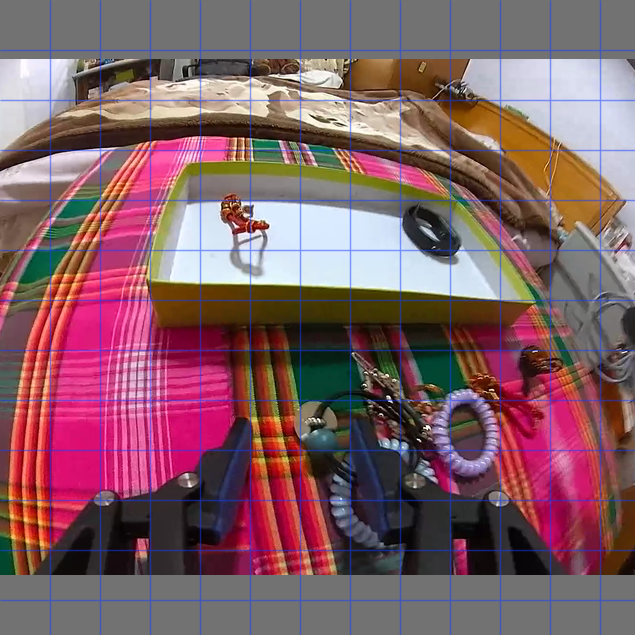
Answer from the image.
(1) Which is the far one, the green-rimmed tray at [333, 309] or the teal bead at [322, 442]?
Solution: the green-rimmed tray
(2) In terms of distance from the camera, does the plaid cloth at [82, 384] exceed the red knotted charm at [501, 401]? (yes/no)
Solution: no
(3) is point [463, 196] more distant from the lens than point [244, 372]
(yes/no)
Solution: yes
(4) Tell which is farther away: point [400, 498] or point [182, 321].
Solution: point [182, 321]
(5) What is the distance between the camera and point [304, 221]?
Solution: 22.5 centimetres
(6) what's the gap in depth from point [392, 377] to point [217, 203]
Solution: 6.2 centimetres
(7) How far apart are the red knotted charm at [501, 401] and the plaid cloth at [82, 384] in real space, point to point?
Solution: 25.1 centimetres
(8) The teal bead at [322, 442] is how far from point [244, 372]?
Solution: 5.1 centimetres
